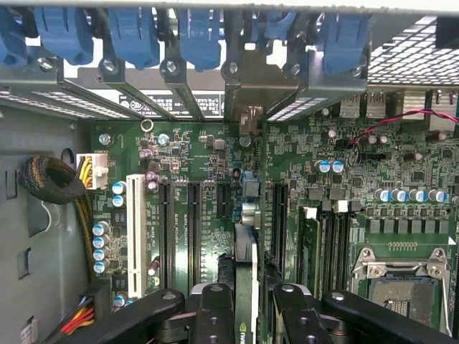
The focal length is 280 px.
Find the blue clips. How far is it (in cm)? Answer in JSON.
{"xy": [200, 36], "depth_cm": 7.8}
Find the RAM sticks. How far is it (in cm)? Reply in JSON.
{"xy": [310, 251], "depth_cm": 18.9}
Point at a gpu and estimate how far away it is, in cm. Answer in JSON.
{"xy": [247, 262], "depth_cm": 13.5}
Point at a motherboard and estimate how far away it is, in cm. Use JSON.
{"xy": [200, 150], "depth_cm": 20.3}
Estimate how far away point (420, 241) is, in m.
0.211
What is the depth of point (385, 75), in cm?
15.1
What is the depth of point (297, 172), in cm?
20.5
